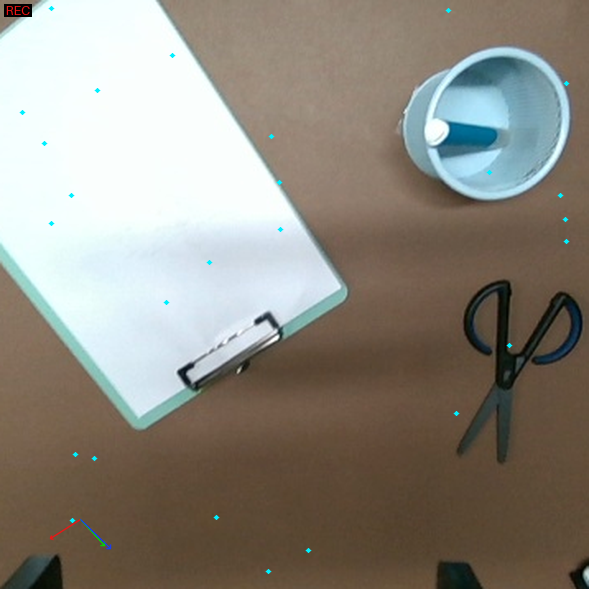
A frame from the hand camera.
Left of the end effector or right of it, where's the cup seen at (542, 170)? right
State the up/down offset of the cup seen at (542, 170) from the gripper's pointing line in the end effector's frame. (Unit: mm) up by 141 millimeters
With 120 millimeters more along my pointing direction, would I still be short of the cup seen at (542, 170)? yes
